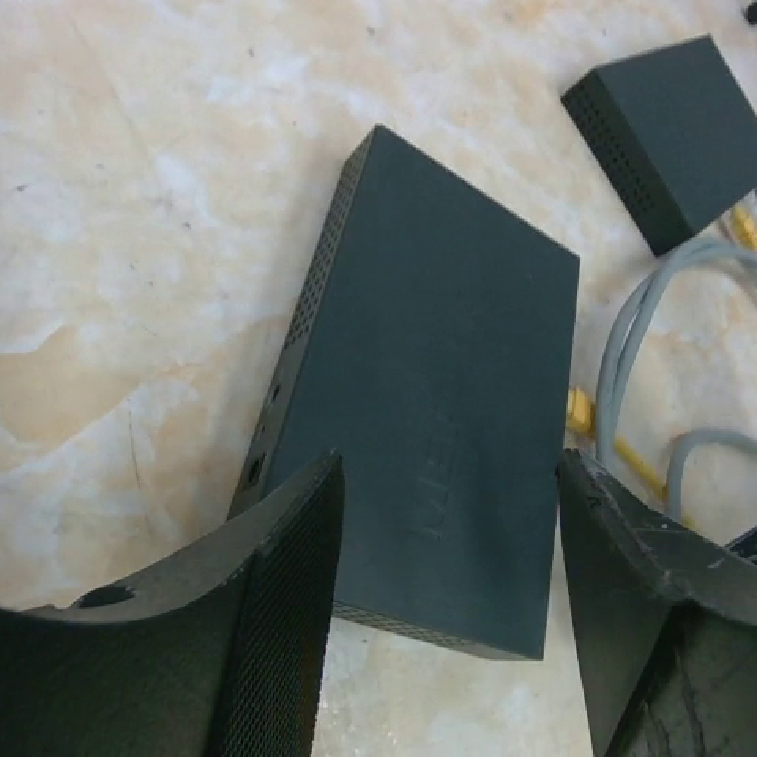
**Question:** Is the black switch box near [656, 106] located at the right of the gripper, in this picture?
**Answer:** Yes.

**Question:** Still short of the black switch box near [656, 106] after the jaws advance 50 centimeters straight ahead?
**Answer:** No.

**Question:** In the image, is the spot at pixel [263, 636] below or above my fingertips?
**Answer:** Below.

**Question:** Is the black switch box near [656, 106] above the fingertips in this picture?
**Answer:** Yes.

